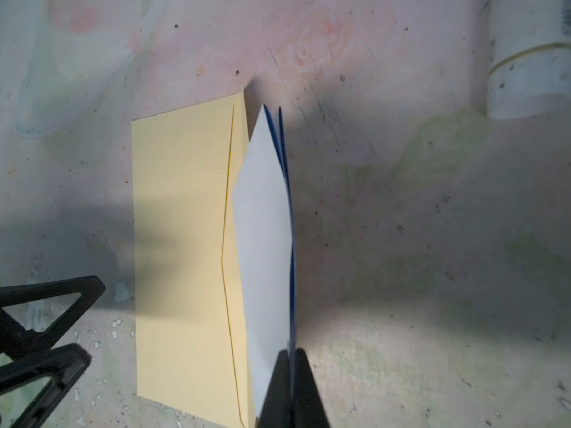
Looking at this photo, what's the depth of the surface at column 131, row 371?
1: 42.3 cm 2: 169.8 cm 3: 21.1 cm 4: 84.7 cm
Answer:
3
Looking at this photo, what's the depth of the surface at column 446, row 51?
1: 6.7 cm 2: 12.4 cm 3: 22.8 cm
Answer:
2
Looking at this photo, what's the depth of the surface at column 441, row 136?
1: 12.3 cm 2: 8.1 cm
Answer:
1
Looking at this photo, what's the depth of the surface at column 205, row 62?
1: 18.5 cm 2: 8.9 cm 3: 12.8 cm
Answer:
1
